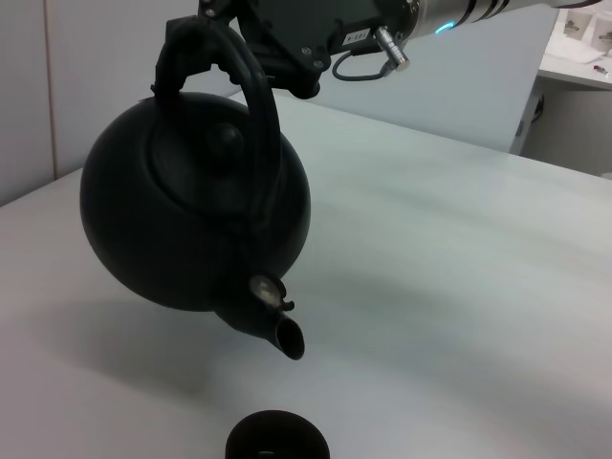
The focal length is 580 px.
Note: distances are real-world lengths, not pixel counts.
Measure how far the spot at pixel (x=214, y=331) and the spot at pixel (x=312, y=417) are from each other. ~9.2 centimetres
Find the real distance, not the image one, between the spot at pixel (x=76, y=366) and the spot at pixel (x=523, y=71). ~63.6 centimetres
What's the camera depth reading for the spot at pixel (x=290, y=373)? ~36.6 centimetres
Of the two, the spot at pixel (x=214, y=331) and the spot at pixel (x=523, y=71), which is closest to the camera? the spot at pixel (x=214, y=331)
